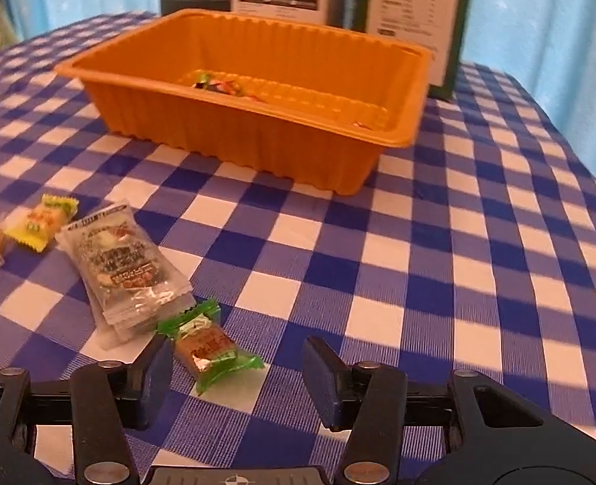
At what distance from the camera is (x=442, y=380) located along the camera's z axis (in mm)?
195

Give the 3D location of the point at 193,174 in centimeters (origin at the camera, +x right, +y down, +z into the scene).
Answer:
(-7.3, -4.8, 30.7)

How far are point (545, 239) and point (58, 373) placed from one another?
32.1 cm

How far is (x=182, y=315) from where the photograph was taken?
19.5 centimetres

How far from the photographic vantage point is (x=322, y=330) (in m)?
0.213

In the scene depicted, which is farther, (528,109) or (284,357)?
(528,109)

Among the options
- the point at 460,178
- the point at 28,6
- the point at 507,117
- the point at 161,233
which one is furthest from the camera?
the point at 28,6

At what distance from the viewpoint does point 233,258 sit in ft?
0.805

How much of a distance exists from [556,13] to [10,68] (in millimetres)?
867

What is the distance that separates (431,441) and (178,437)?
0.101m

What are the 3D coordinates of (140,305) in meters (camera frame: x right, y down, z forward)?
(-0.070, 0.028, 0.190)

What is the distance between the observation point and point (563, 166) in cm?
38.3

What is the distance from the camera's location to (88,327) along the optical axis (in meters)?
0.194

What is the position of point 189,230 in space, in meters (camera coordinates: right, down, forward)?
(-0.064, -0.007, 0.260)

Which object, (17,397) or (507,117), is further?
(507,117)

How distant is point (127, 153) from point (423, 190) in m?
0.227

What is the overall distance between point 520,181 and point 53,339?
0.369m

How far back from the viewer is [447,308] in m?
0.232

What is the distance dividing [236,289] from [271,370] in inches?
2.09

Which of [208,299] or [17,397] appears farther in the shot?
[208,299]

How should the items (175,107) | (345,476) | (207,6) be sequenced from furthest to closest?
(207,6) → (175,107) → (345,476)

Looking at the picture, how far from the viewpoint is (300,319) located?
217 millimetres

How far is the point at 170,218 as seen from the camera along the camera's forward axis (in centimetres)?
26.6
